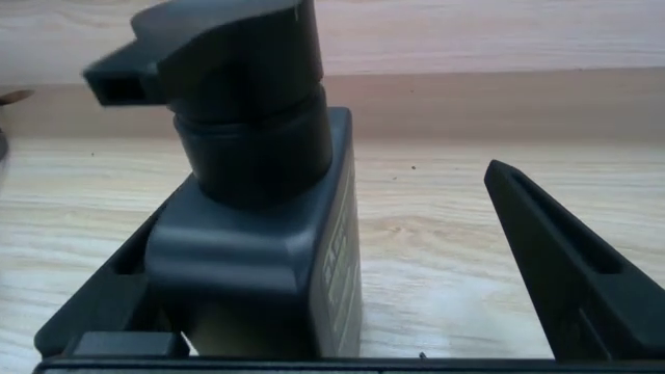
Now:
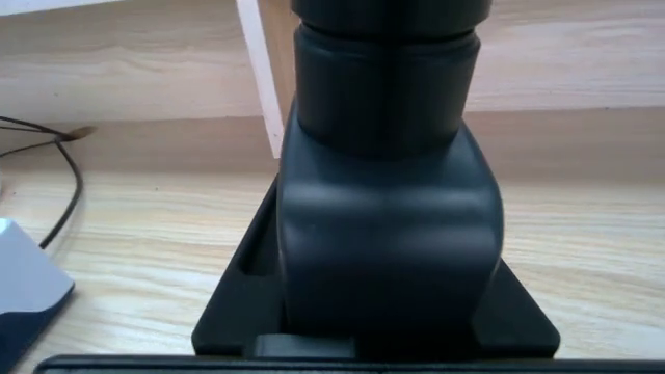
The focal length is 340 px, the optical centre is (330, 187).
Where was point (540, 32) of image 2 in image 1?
out of view
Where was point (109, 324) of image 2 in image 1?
[15, 302]
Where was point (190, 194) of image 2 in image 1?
[130, 160]
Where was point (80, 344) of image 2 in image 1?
out of view
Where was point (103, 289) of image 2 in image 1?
[14, 262]
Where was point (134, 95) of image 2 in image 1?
[74, 53]
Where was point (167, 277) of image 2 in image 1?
[91, 248]
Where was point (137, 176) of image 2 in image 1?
[75, 142]
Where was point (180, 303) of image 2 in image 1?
hidden
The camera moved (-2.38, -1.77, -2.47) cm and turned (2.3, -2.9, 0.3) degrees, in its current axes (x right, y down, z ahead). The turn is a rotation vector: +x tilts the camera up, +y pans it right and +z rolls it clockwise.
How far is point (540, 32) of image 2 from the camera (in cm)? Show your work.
Same point in image 1: out of view, so can't triangulate
Depth by eye ≈ 28.1 cm
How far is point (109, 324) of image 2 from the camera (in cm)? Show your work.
Same point in image 1: (15, 302)
Lens distortion: small
With the camera's turn undone = (15, 302) rotated by (-2.3, 2.9, -0.3) degrees = (42, 314)
Disparity in x = 42 − 109 = -67 px
Pixels from centre = 42 − 330 = -288 px
Depth = (focal length × move right − pixels from centre × move ahead) ÷ disparity = (340 × (-2.38) − (-288) × (-2.47)) ÷ (-67) = (-809.2 − 711.36) ÷ (-67) = -1520.56 ÷ (-67) = 22.7 cm
